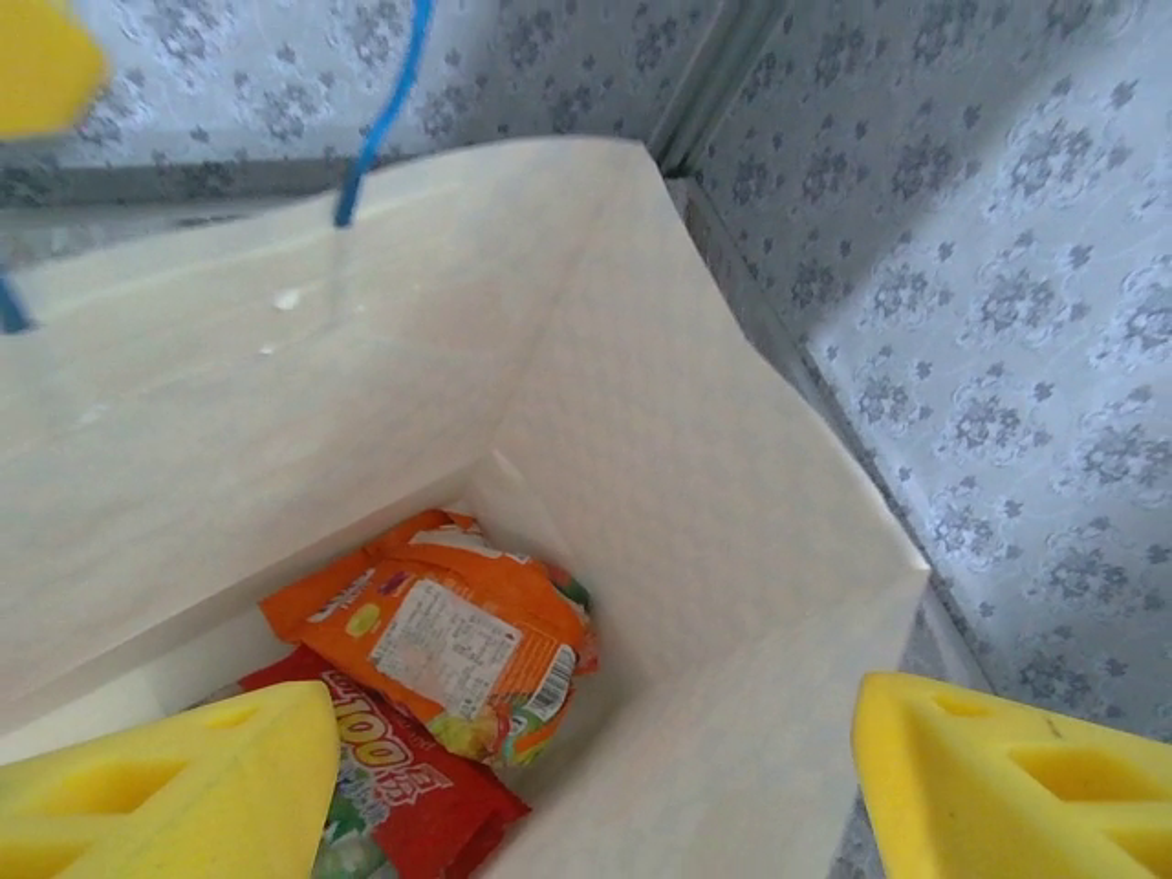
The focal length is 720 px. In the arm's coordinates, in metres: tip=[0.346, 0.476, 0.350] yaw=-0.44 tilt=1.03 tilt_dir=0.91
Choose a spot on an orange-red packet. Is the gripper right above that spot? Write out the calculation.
Orange-red packet: at (469, 632)
Going straight down, the gripper lands at: (389, 823)
Error right in the image: about 0.030 m
Error up in the image: about 0.085 m
Image right, in the arm's axes = (cos(yaw), sin(yaw)) = (cos(-0.44), sin(-0.44)) = (0.905, -0.426)
Image up, in the arm's axes = (-sin(yaw), cos(yaw)) = (0.426, 0.905)
Move = error right * image right + error up * image up = 0.030 * (0.905, -0.426) + 0.085 * (0.426, 0.905) = (0.063, 0.064) m
New position = tip + move = (0.346, 0.476) + (0.063, 0.064) = (0.409, 0.540) m
Length of the move = sqrt(0.063^2 + 0.064^2) = 0.090 m
Lined up (within 0.02 m)? 0.090 >= 0.02, so no
